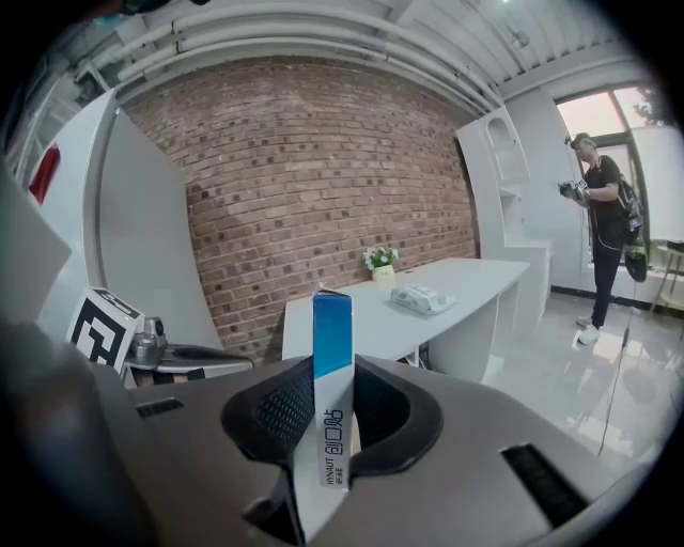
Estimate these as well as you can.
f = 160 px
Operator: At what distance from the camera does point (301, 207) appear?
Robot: Looks like 78.8 cm.
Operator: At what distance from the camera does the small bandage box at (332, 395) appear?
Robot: Looks like 8.5 cm.
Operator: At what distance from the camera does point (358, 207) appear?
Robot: Looks like 88.8 cm.
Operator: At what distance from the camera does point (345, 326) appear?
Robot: Looks like 8.7 cm.
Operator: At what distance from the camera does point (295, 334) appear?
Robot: Looks like 46.8 cm.
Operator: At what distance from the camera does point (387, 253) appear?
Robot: Looks like 84.8 cm.
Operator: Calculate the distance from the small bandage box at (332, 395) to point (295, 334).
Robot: Looks like 42.1 cm.
